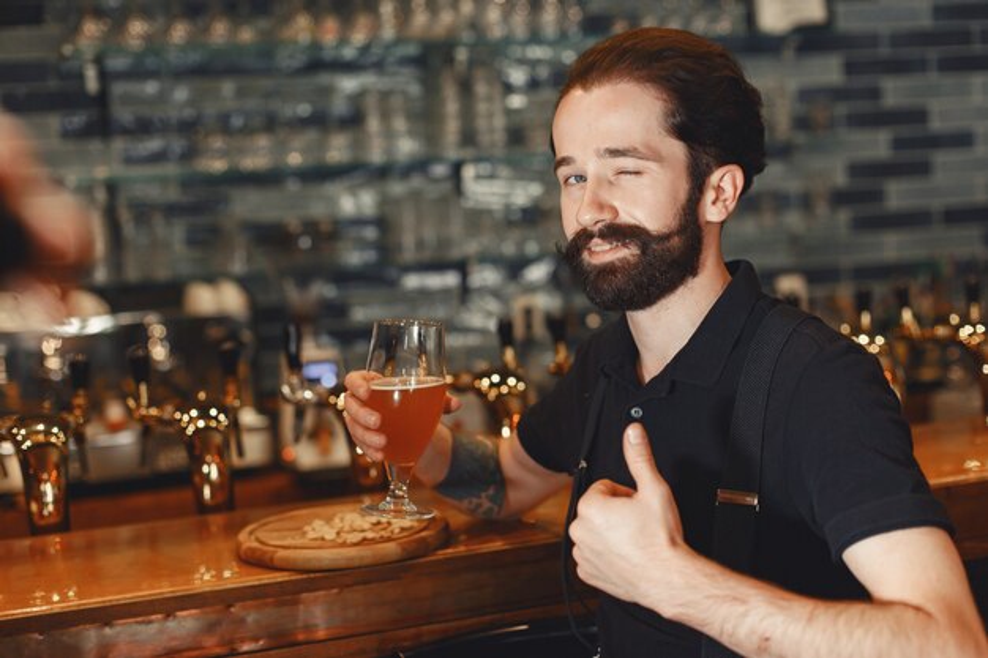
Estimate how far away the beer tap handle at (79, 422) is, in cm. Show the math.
Endpoints: (80, 354), (80, 474)
Actual size ≈ 25.6 cm
Size in pixels = 474 − 354 = 120 px
Focal length ≈ 1390 px
Depth = focal length × actual size / size in pixels = 1390 × 25.6 / 120 = 296.5 cm
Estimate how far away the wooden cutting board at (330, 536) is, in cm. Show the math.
Endpoints: (236, 547), (449, 526)
Actual size ≈ 34.1 cm
Size in pixels = √((449 − 236)² + (547 − 526)²) = 214 px
Depth = focal length × actual size / size in pixels = 1390 × 34.1 / 214 = 221.5 cm
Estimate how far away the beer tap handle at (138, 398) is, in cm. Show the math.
Endpoints: (138, 344), (140, 466)
Actual size ≈ 25.7 cm
Size in pixels = √((140 − 138)² + (466 − 344)²) = 122 px
Depth = focal length × actual size / size in pixels = 1390 × 25.7 / 122 = 292.8 cm
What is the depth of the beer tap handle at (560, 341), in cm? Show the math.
Endpoints: (556, 315), (561, 376)
Actual size ≈ 14.3 cm
Size in pixels = √((561 − 556)² + (376 − 315)²) = 61 px
Depth = focal length × actual size / size in pixels = 1390 × 14.3 / 61 = 325.9 cm
